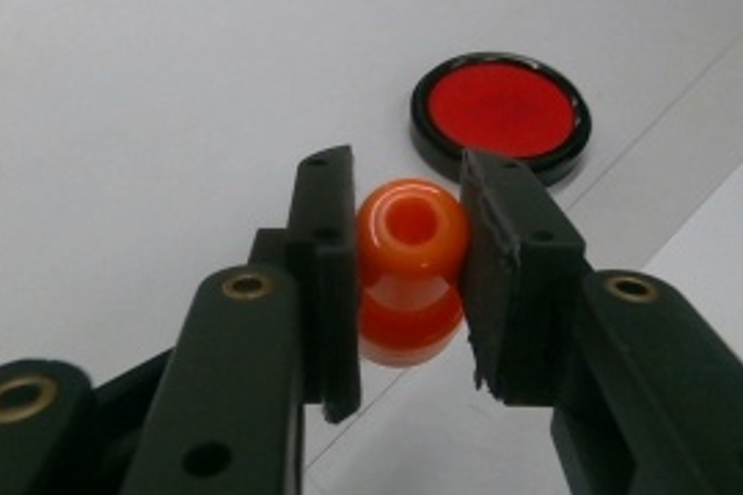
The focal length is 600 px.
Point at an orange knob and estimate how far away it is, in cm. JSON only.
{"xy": [411, 221], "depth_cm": 10.7}
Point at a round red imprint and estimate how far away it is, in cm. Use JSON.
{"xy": [502, 111], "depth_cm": 22.7}
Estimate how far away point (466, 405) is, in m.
0.17
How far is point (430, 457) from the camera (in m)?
0.16
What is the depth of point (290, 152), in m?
0.23
